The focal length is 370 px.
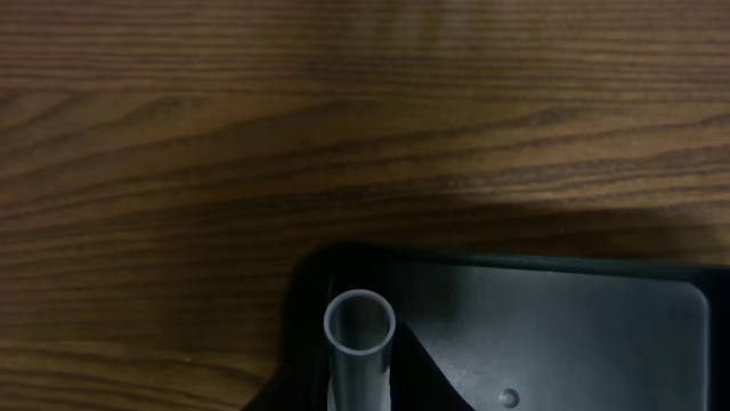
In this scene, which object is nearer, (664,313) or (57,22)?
(664,313)

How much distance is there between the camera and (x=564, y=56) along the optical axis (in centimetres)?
17.3

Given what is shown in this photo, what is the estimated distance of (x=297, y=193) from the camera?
17.6 cm

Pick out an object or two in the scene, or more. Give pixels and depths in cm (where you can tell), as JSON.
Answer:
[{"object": "clear test tube", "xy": [359, 343]}, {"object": "black tray", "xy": [593, 325], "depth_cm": 16.1}]

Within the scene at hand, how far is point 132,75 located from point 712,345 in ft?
0.96

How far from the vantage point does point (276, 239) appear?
0.18 m

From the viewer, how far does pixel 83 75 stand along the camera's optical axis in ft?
0.62

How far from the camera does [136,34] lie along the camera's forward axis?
18.8 cm

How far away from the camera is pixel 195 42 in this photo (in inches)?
7.30

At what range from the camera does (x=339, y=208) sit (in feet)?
0.57

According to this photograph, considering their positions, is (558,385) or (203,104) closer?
(558,385)

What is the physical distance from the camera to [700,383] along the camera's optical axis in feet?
0.51

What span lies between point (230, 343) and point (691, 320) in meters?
0.20

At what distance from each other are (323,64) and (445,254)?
0.11 meters

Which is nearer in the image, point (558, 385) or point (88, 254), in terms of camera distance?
point (558, 385)

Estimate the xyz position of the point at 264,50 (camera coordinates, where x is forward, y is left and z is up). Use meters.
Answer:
(0.183, 0.047, 0.077)

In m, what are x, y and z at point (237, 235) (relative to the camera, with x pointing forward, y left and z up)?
(0.177, 0.058, -0.014)

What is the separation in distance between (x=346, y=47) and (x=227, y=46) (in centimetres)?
6.0
